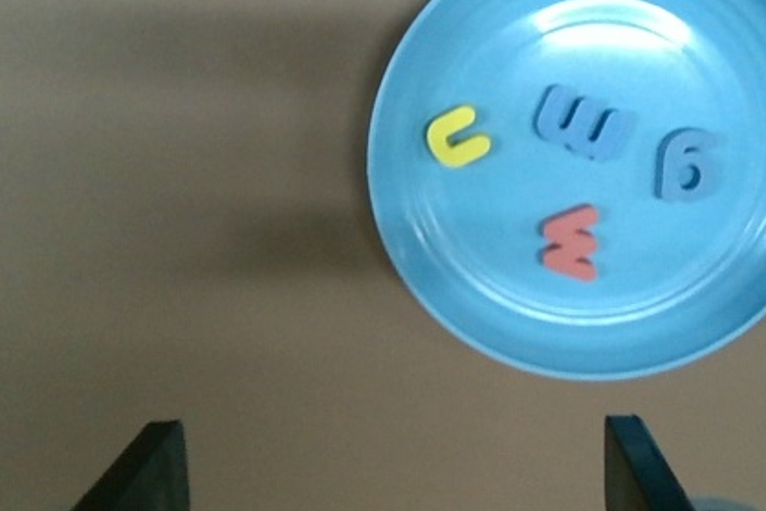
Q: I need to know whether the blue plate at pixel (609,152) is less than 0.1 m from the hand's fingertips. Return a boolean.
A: false
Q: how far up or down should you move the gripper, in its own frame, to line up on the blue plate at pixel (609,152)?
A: 0.050 m up
